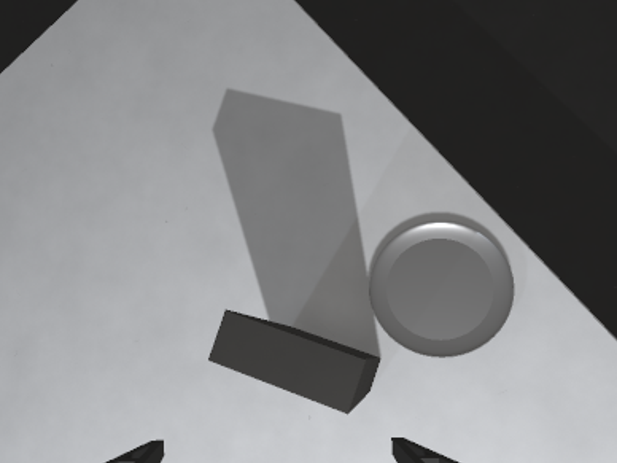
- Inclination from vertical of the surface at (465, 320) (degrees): 90
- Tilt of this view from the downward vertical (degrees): 17
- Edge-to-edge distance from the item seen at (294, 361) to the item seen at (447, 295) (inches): 1
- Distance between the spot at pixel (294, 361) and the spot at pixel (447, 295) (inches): 10
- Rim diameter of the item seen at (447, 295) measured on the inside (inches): 6
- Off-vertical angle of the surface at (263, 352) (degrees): 90
